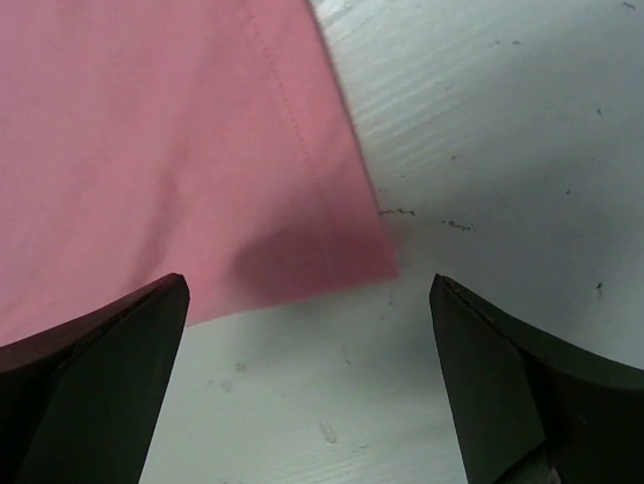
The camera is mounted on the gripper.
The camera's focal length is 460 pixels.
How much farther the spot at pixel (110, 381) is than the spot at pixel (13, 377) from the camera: 1.2 inches.
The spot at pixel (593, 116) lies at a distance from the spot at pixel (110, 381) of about 5.8 inches.
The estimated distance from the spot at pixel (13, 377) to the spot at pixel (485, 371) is 3.5 inches.
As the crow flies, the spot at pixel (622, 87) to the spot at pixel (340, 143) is 3.3 inches.
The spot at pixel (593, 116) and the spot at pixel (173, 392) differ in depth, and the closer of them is the spot at pixel (593, 116).
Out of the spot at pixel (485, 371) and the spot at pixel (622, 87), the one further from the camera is the spot at pixel (622, 87).
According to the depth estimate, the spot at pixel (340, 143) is 6.0 inches from the camera.
